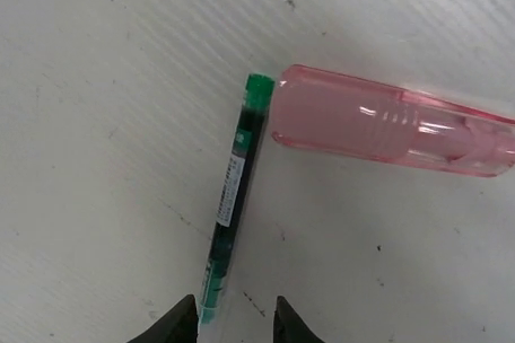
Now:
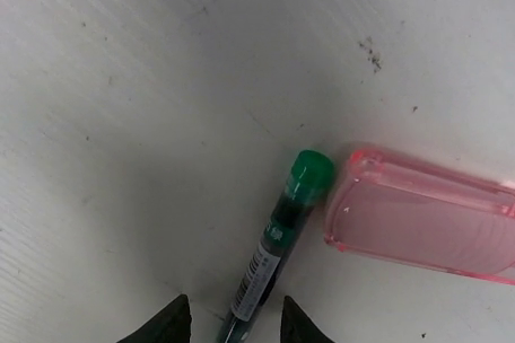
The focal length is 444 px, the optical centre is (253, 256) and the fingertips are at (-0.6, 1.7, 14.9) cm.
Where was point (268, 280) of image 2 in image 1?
[239, 181]
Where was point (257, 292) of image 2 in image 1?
[232, 195]
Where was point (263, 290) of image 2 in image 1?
[237, 192]
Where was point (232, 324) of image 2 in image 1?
[217, 235]
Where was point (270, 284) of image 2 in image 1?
[241, 187]
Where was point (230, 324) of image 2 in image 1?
[217, 236]
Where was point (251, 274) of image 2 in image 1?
[226, 179]
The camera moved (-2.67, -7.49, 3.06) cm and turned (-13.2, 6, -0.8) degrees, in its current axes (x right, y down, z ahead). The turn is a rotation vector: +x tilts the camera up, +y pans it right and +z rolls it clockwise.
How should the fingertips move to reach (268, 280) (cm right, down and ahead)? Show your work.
Match in image 1: (239, 181)
Lens distortion: small
With the camera's turn undone = (239, 181) rotated by (13.2, -6, 0.8) degrees = (191, 68)
Shift in y = 68 - 280 = -212 px
Pixels from centre = 68 - 256 = -188 px
Depth = (focal length * move down - pixels from centre * move ahead) / shift = (444 * (-7.49) - (-188) * 3.06) / (-212) = (-3325.56 - (-575.28)) / (-212) = -2750.28 / (-212) = 13.0 cm
Right of the camera = (x - centre x) * depth / focal length = (268 - 253) * 13.0 / 444 = 0.4 cm
Down from the camera = (y - centre y) * depth / focal length = (280 - 256) * 13.0 / 444 = 0.7 cm
From the fingertips = (right, down, depth) - fingertips = (0.4, 0.7, 13.0) - (-0.6, 1.7, 14.9) = (1.0, -1.0, -1.9) cm
Would closing now pinch that exact spot? no
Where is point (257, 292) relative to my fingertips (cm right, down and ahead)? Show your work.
Match in image 1: (232, 195)
Lens distortion: small
With the camera's turn undone = (232, 195) rotated by (13.2, -6, 0.8) degrees = (184, 83)
Shift in y = 83 - 292 = -209 px
Pixels from centre = 83 - 256 = -173 px
Depth = (focal length * move down - pixels from centre * move ahead) / shift = (444 * (-7.49) - (-173) * 3.06) / (-209) = (-3325.56 - (-529.38)) / (-209) = -2796.18 / (-209) = 13.4 cm
Right of the camera = (x - centre x) * depth / focal length = (257 - 253) * 13.4 / 444 = 0.1 cm
Down from the camera = (y - centre y) * depth / focal length = (292 - 256) * 13.4 / 444 = 1.1 cm
From the fingertips = (right, down, depth) - fingertips = (0.1, 1.1, 13.4) - (-0.6, 1.7, 14.9) = (0.7, -0.6, -1.5) cm
Would closing now pinch that exact spot? maybe
